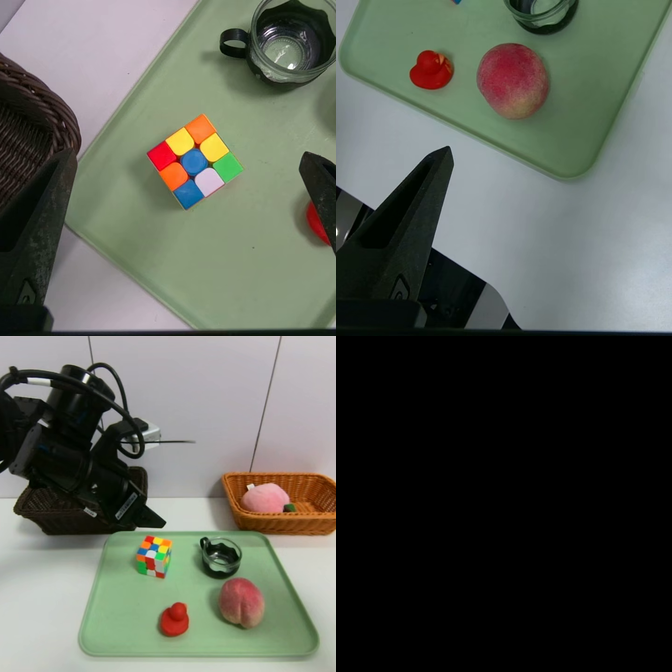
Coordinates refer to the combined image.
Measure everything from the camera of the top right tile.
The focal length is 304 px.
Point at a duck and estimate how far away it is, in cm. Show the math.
Pixel: (431, 70)
Endpoints: (423, 89), (441, 54)
Size in the image = √((441 - 423)² + (89 - 54)²) = 39 px
Physical size ≈ 4.7 cm
Depth = focal length × physical size / size in the image = 304 × 4.7 / 39 = 36.6 cm
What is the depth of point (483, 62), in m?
0.289
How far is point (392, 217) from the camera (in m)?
0.086
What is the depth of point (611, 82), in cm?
32.6
